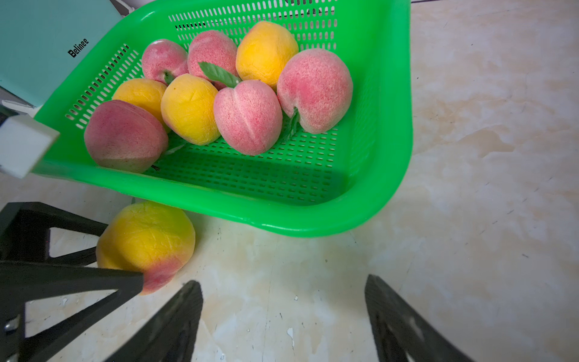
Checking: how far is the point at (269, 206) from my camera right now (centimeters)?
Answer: 12.7cm
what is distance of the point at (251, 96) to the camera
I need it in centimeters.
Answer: 20.1cm
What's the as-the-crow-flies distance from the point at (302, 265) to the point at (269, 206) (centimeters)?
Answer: 9.4cm
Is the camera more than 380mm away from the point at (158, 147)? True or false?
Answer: false
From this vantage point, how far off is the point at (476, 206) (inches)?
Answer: 7.0in
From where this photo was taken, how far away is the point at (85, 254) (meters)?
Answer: 0.202m
